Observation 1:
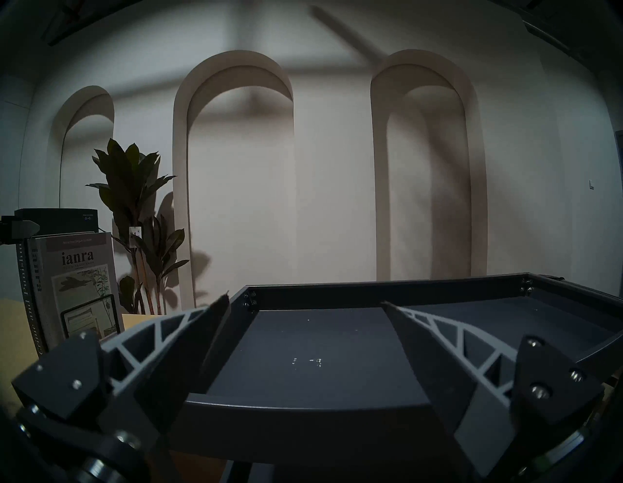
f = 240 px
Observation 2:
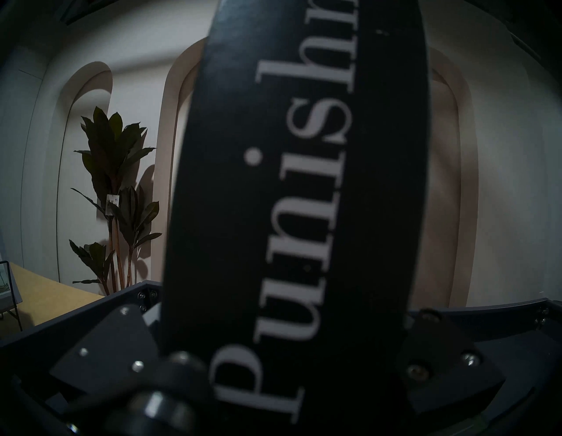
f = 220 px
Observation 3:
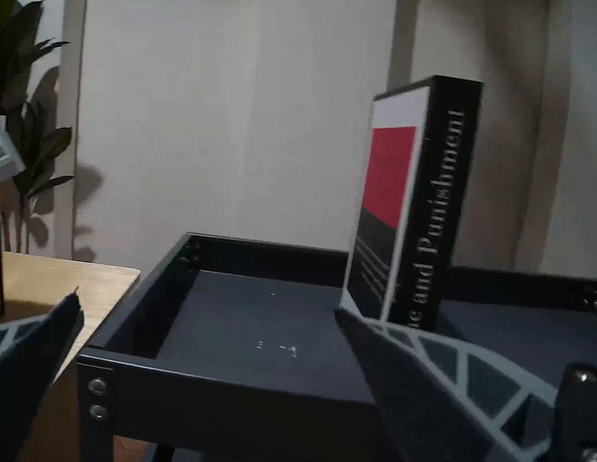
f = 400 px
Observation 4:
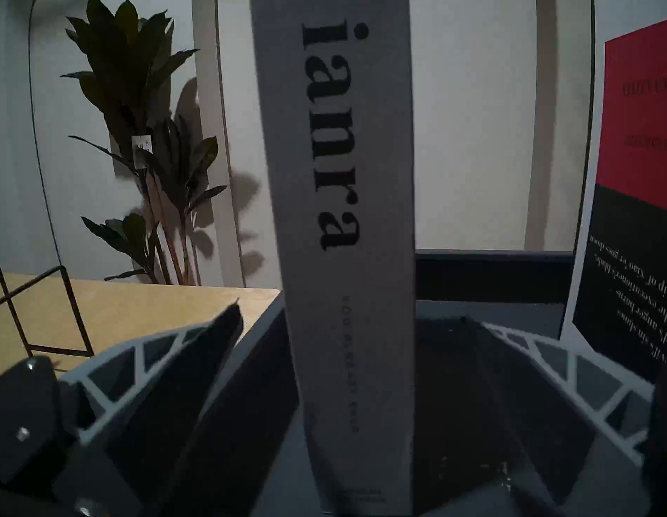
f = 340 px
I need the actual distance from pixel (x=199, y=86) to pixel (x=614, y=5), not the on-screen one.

approximately 1.47 metres

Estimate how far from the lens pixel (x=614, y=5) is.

approximately 0.14 metres

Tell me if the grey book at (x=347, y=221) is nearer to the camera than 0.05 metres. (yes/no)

no

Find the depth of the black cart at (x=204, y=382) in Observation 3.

approximately 0.24 metres

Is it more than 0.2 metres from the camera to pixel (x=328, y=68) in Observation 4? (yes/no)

no

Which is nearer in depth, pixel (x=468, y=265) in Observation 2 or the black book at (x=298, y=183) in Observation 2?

the black book at (x=298, y=183) in Observation 2

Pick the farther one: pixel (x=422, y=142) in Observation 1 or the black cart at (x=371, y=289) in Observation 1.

pixel (x=422, y=142) in Observation 1

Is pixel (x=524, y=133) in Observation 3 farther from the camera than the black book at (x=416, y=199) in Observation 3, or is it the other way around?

pixel (x=524, y=133) in Observation 3

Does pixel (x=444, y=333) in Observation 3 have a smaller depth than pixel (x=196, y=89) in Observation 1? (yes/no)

yes

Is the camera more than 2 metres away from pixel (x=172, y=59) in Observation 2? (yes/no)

no

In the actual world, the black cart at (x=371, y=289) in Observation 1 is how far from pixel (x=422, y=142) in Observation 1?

approximately 1.57 metres

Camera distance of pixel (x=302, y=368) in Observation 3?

approximately 0.38 metres

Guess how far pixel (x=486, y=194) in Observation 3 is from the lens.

approximately 1.85 metres

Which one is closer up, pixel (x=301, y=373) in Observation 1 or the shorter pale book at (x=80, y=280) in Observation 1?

pixel (x=301, y=373) in Observation 1

